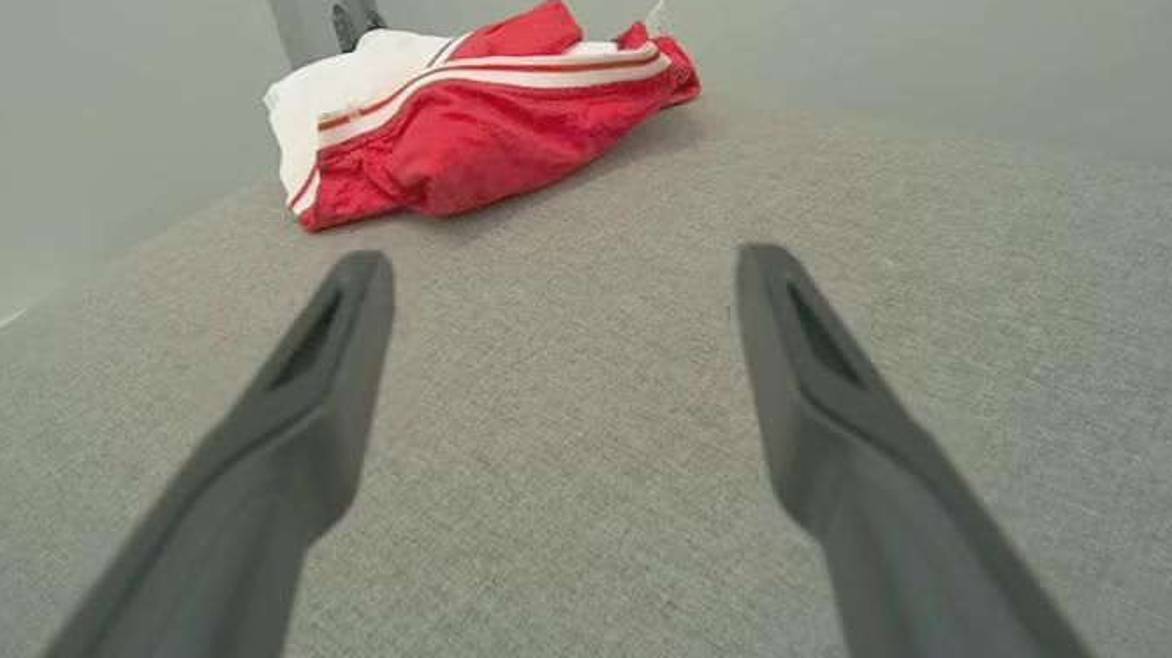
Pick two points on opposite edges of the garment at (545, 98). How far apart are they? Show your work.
Real size ≈ 21.2 cm
Edge pixels: (279, 145), (693, 73)
Size in the image = √((693 − 279)² + (145 − 73)²) = 420 px
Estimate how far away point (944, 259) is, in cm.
30.2
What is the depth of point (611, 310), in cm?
31.0
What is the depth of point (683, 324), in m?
0.296
